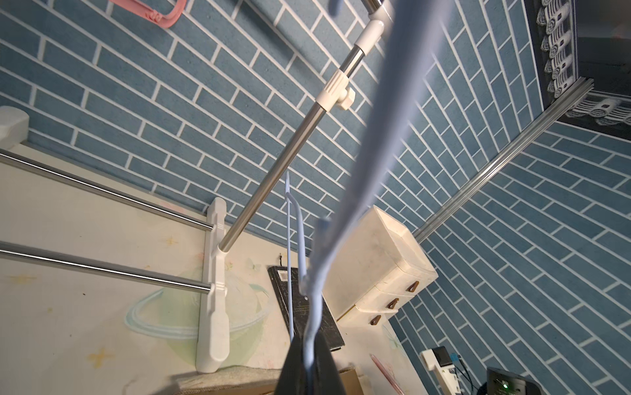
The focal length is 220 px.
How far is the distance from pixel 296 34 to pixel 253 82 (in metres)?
0.125

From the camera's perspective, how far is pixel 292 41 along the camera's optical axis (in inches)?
17.69

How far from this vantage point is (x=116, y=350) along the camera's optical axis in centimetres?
28.0

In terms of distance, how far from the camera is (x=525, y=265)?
660mm

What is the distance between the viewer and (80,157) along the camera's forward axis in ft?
1.521

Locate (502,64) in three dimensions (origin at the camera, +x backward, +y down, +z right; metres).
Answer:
(-0.592, -0.369, 0.518)

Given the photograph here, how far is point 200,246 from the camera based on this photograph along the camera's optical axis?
48.9 cm

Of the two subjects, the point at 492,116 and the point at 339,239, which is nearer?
the point at 339,239

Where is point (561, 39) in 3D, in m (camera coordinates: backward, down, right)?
(-0.575, -0.417, 0.654)

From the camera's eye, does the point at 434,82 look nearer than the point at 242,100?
No

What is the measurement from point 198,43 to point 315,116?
279 millimetres

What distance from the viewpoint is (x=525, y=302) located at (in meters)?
0.635

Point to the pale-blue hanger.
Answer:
[384, 136]

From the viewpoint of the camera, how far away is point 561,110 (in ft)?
2.269

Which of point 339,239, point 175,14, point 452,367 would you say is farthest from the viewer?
point 452,367

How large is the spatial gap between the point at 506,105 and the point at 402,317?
0.760 m

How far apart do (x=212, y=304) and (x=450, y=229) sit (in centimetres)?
85.8

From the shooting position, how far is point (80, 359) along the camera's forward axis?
0.254 metres
